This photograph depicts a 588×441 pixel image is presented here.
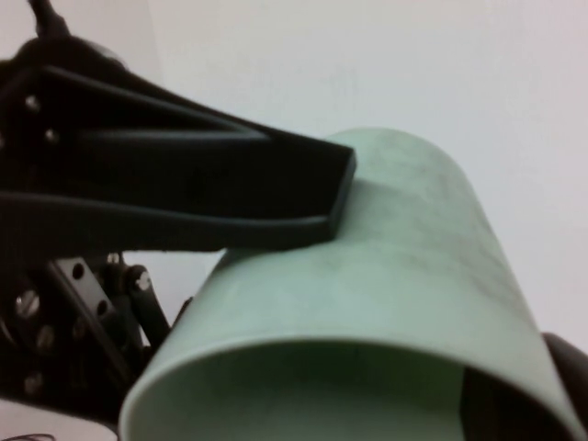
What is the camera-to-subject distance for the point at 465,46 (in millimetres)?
484

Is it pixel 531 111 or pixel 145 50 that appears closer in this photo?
pixel 531 111

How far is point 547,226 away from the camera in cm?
50.1

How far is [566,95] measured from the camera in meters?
0.459

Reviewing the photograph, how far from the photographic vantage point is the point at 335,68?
538 mm

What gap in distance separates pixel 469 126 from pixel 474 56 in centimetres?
6.0

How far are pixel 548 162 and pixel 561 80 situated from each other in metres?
0.070

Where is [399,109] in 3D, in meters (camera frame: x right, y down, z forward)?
(0.106, -0.110, 0.522)

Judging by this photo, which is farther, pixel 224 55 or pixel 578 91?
pixel 224 55

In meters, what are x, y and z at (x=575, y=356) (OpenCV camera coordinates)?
(0.054, 0.024, 0.105)

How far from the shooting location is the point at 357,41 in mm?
523

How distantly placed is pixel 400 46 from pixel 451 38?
4.5 cm

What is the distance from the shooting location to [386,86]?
0.522 m

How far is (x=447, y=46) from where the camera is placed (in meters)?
0.491

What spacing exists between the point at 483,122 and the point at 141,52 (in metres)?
0.363

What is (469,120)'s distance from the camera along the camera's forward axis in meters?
0.498

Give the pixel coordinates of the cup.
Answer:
[404,276]
